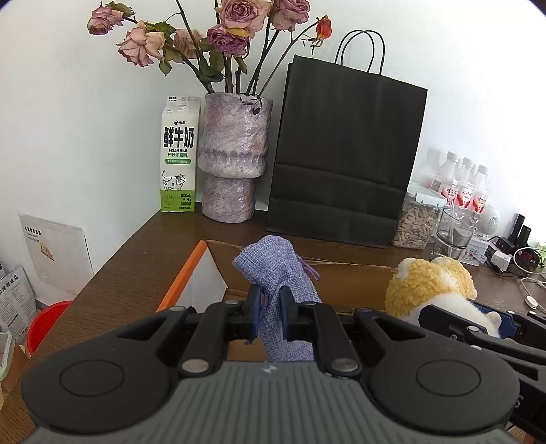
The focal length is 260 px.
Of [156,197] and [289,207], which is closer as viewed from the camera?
[289,207]

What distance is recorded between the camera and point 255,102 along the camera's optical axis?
15.13 inches

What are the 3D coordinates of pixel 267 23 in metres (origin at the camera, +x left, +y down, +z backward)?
(0.006, -0.323, -0.305)

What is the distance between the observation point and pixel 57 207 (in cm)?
62.3

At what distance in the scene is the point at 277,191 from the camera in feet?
1.488

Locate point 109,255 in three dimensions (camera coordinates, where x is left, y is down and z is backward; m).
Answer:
(0.509, 0.087, -0.687)

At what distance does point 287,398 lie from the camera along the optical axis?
47 millimetres

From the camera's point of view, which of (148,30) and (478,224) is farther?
(478,224)

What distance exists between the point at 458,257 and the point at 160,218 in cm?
63.6

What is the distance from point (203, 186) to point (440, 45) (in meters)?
0.656

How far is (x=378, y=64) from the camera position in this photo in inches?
16.92

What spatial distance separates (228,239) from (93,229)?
20.33 inches

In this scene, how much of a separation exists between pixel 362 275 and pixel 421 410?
26.0 centimetres

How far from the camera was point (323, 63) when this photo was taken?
369mm

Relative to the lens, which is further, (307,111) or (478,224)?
(478,224)

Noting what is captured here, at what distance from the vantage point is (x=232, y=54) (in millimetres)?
309

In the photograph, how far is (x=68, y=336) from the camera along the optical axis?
0.633ft
